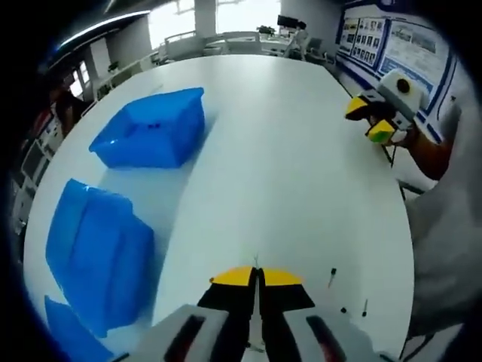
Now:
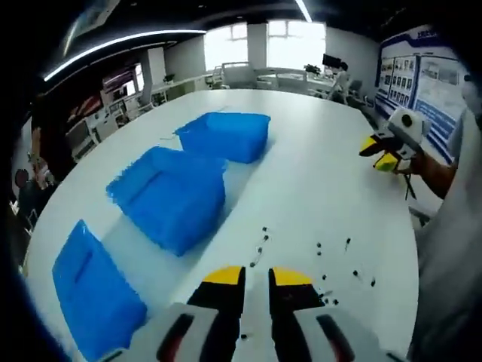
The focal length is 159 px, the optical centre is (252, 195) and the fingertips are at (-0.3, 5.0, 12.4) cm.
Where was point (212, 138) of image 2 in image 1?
[132, 141]
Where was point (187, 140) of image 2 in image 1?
[107, 154]
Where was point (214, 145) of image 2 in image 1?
[135, 151]
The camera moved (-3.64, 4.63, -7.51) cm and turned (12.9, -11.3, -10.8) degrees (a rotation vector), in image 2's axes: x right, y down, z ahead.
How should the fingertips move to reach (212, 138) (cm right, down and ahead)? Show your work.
Same point in image 1: (132, 141)
Lens distortion: too large to triangulate
Depth ≈ 25.7 cm
Right of the camera ≈ -7.0 cm
Down from the camera ≈ -10.0 cm
Offset = (right, down, depth) - fingertips = (-7.0, -10.0, 25.7) - (-0.3, 5.0, 12.4) = (-6.7, -15.0, 13.3) cm
Would closing now pinch that exact spot? no
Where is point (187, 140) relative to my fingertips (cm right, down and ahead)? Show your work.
Same point in image 1: (107, 154)
Lens distortion: too large to triangulate
Depth ≈ 27.8 cm
Right of the camera ≈ -12.5 cm
Down from the camera ≈ -10.8 cm
Offset = (right, down, depth) - fingertips = (-12.5, -10.8, 27.8) - (-0.3, 5.0, 12.4) = (-12.2, -15.8, 15.4) cm
Would closing now pinch that exact spot? no
